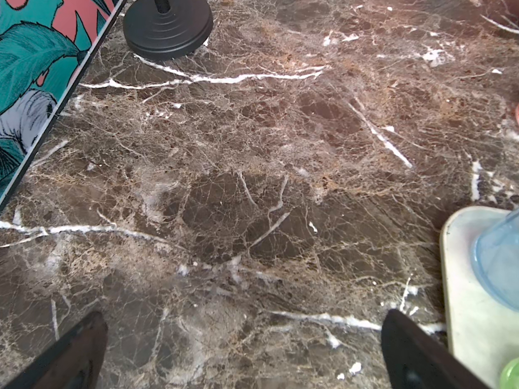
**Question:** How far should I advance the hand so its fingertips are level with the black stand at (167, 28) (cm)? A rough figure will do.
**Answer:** 31 cm

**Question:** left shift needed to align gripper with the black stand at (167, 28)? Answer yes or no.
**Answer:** yes

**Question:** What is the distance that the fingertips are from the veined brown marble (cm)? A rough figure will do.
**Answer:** 17 cm

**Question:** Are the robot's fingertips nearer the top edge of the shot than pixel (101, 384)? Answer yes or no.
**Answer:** yes

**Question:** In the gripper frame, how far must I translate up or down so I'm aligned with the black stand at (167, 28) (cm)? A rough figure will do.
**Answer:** 7 cm up

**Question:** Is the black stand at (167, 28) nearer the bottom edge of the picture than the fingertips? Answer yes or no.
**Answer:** no

